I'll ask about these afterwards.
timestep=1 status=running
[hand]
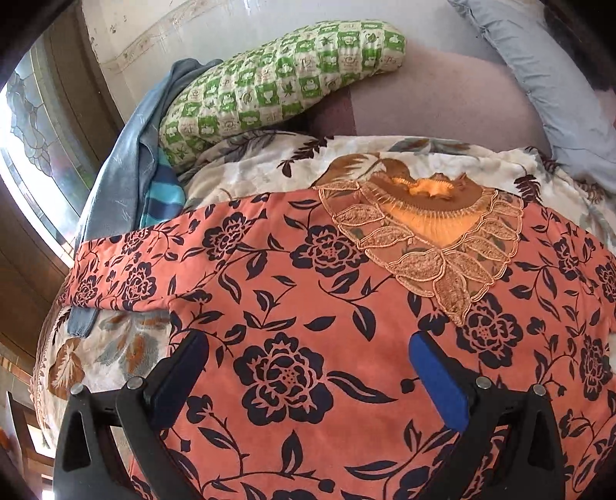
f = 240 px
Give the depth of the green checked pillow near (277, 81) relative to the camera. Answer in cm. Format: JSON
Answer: {"estimate_cm": 30.2}
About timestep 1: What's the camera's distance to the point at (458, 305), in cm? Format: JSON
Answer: {"estimate_cm": 17.0}
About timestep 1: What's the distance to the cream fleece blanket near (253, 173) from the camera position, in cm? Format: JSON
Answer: {"estimate_cm": 36.9}
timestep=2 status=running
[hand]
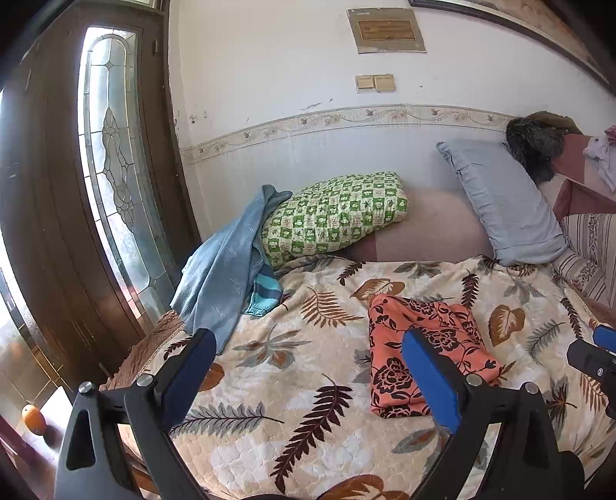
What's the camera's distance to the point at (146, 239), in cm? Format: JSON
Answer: {"estimate_cm": 91.3}
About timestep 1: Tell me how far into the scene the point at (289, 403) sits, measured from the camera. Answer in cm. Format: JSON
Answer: {"estimate_cm": 14.7}
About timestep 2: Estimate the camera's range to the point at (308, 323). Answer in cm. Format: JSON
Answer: {"estimate_cm": 55.9}
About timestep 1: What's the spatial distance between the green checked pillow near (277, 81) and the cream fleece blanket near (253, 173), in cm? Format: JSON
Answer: {"estimate_cm": 16.9}
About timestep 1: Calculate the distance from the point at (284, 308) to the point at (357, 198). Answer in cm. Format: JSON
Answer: {"estimate_cm": 14.9}
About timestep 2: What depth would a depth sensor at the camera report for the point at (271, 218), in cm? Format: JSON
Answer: {"estimate_cm": 79.4}
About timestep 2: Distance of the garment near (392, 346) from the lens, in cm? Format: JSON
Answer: {"estimate_cm": 38.8}
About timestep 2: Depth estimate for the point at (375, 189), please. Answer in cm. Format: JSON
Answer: {"estimate_cm": 73.1}
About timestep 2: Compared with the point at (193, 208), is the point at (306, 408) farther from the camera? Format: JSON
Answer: {"estimate": false}
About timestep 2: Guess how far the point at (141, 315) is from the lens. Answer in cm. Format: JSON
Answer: {"estimate_cm": 85.9}
